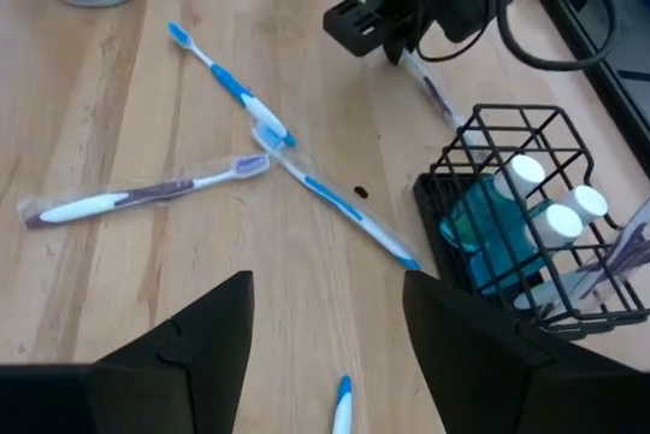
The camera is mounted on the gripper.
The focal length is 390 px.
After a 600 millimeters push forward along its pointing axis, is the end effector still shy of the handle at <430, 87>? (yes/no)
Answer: no
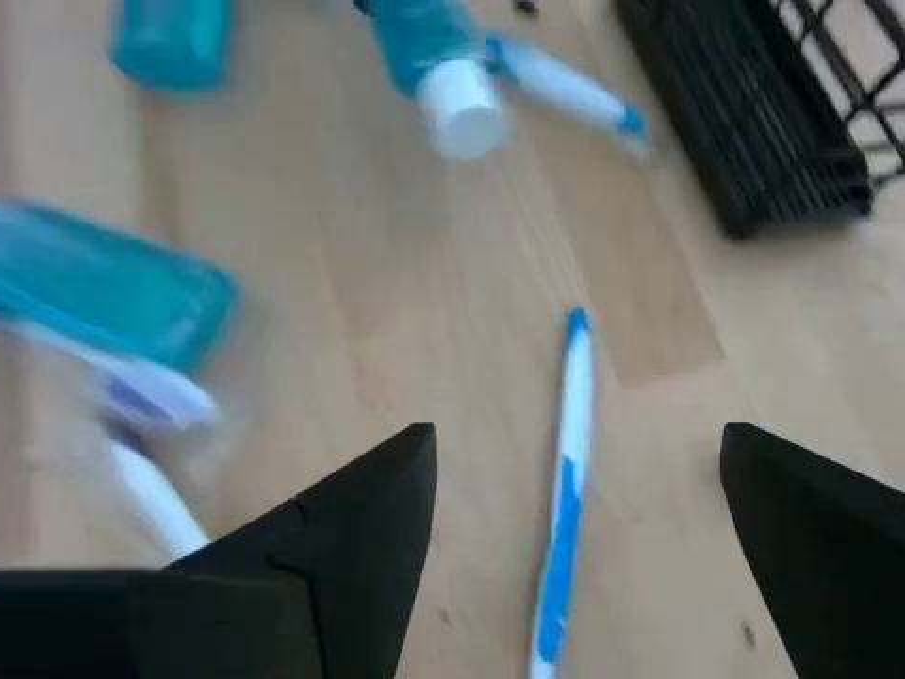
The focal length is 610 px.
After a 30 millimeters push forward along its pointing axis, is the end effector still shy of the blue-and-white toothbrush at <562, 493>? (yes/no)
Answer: yes
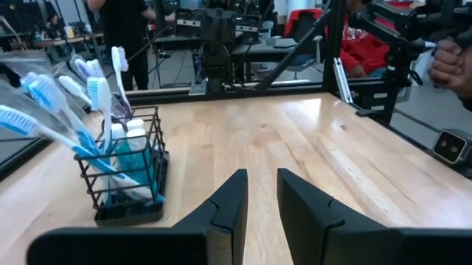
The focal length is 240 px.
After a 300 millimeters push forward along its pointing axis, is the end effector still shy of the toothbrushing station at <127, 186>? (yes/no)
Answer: no
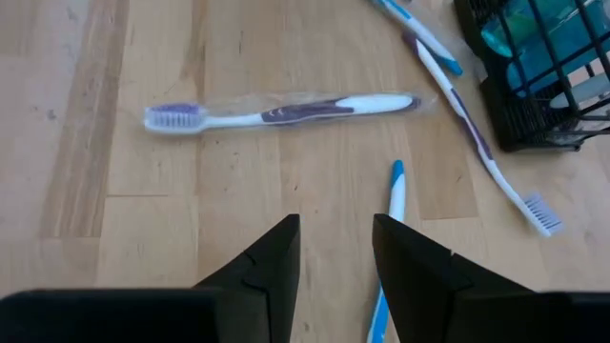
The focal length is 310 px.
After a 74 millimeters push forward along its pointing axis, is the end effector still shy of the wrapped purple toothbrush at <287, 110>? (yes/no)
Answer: yes
